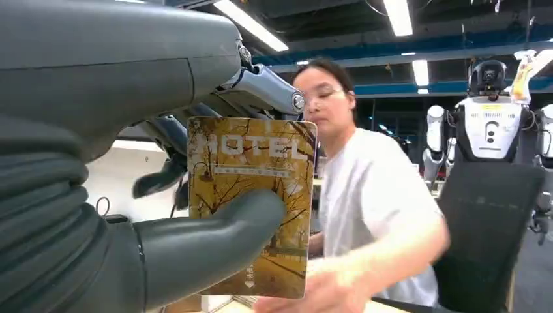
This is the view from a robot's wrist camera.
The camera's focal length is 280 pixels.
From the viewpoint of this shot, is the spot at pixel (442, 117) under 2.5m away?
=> yes
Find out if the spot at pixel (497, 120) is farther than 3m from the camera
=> no
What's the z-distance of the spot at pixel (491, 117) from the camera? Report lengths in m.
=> 1.51m
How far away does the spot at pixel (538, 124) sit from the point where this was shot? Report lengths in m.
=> 1.47m
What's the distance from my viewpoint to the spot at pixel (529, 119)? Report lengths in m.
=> 1.48m
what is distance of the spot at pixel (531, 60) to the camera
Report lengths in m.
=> 1.46m
